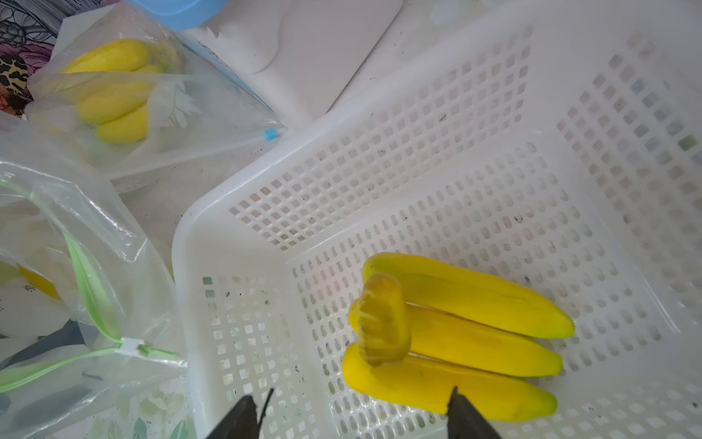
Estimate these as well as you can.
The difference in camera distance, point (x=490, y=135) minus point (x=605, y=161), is 51 millimeters.
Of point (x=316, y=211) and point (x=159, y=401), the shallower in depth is point (x=316, y=211).
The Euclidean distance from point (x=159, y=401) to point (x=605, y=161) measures 476 millimeters.
